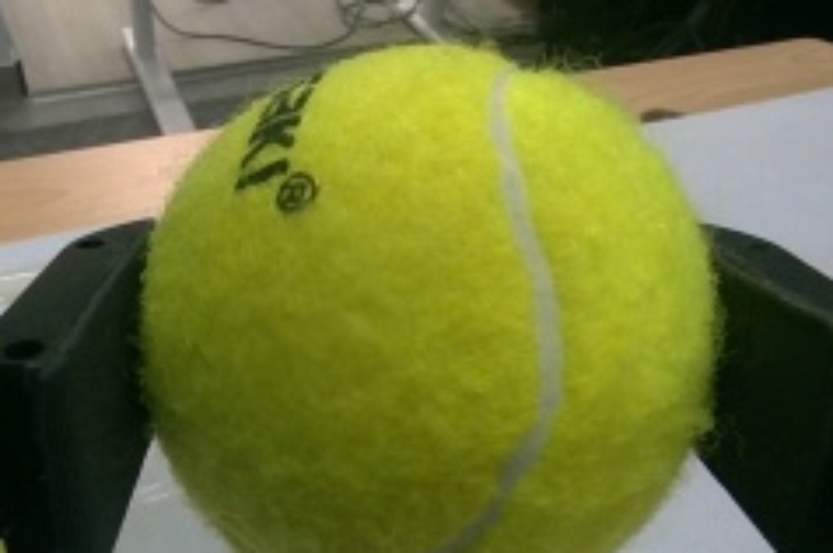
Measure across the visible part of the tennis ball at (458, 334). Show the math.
True span: about 6.7 cm
Edge pixels: (145, 334), (715, 334)
Span in pixels = 715 - 145 = 570 px
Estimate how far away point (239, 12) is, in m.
2.06
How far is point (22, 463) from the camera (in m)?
0.08
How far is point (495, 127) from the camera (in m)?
0.08
